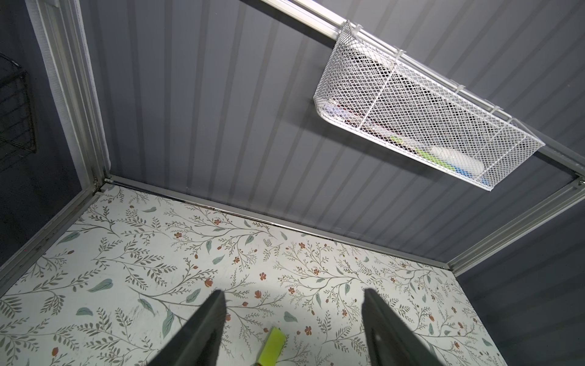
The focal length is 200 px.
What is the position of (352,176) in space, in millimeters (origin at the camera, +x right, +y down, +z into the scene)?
(160, -17, 548)

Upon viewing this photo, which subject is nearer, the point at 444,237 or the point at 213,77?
the point at 213,77

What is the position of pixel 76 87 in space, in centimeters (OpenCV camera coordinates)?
(-40.0, -16.6, 37.9)

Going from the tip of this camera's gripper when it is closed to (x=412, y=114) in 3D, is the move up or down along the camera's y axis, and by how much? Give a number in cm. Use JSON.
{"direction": "up", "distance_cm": 15.6}

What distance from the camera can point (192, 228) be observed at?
1.607 ft

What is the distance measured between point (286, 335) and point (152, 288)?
27.0cm

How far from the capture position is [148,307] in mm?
359

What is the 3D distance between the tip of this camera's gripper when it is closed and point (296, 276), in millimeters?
445

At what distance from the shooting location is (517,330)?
60.3 centimetres

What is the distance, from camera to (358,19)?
34.5 centimetres

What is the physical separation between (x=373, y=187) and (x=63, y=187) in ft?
2.373

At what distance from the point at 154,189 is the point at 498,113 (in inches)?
31.96

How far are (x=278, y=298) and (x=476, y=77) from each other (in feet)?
1.927

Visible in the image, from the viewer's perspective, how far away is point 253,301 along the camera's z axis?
43.1 centimetres

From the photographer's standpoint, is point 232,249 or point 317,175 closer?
point 232,249

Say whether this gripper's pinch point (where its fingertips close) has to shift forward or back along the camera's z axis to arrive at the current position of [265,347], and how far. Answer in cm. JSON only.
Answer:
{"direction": "forward", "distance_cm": 27.4}

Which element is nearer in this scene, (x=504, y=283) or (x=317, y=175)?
(x=317, y=175)

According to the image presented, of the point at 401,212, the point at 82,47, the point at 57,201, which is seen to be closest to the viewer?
the point at 82,47

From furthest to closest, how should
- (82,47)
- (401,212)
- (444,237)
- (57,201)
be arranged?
1. (444,237)
2. (401,212)
3. (57,201)
4. (82,47)

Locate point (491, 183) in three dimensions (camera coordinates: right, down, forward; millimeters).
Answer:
(394, 1, 403)

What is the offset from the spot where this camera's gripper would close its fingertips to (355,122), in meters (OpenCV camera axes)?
(0.101, -0.140, 0.229)

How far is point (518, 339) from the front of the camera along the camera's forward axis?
0.596m

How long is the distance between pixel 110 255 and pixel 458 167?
68.4cm

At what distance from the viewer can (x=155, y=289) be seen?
0.379 metres

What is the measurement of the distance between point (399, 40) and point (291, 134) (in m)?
0.258

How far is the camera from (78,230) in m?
0.400

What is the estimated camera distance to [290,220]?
655 mm
